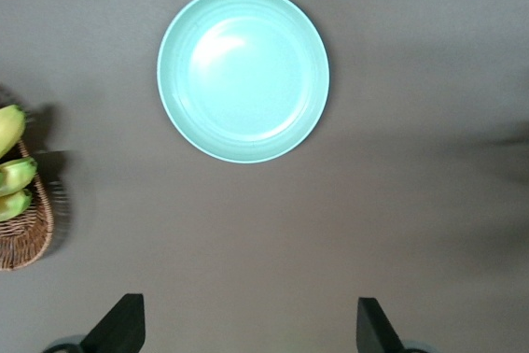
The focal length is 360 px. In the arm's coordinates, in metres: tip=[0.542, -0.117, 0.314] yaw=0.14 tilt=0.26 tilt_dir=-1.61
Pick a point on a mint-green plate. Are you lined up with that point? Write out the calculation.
Mint-green plate: at (243, 69)
Going straight down, the gripper lands at: (276, 147)
Gap right in the picture ≈ -0.038 m
Gap up in the picture ≈ 0.093 m
Picture right, in the arm's axes = (cos(yaw), sin(yaw)) = (cos(0.14), sin(0.14)) = (0.990, 0.140)
Picture up, in the arm's axes = (-sin(yaw), cos(yaw)) = (-0.140, 0.990)
Move = gap right × picture right + gap up × picture up = -0.038 × (0.990, 0.140) + 0.093 × (-0.140, 0.990) = (-0.051, 0.087) m
Goal = tip + move = (0.542, -0.117) + (-0.051, 0.087) = (0.491, -0.030) m
Distance to move = √((-0.051)² + 0.087²) = 0.101 m
Lined up (within 0.02 m)? 0.101 ≥ 0.02, so no
